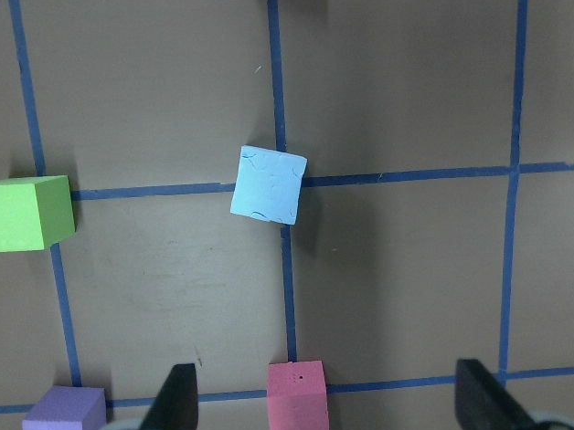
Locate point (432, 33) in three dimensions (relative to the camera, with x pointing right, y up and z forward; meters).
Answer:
(0.141, 0.176, 0.410)

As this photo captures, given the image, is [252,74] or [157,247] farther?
[157,247]

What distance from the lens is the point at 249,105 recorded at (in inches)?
16.49

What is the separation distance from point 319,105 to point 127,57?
190mm

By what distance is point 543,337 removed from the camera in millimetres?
475

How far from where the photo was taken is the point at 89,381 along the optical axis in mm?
472

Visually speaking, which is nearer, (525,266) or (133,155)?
(133,155)

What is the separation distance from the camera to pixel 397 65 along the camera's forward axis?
16.33 inches

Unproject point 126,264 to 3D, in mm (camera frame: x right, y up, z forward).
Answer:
(-168, -52, 446)

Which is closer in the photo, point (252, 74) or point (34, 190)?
point (34, 190)

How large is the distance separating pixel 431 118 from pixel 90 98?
1.103 feet

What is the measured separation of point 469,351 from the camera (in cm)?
47.6

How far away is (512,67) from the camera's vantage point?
0.418m

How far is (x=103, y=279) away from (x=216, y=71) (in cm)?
24.5

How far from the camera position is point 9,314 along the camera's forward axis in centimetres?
45.4

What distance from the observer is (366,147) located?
0.429 m

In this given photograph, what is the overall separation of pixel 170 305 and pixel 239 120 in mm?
209

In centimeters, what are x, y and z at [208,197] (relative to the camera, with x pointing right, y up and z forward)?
(-8.0, 1.8, 43.5)

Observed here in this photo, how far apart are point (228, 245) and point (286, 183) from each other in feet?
0.367

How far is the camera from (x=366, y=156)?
431mm

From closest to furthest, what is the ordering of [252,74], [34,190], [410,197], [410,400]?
[34,190] < [252,74] < [410,197] < [410,400]

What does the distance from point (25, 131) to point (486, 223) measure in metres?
0.478

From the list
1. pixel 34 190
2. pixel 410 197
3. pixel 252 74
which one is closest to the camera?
pixel 34 190
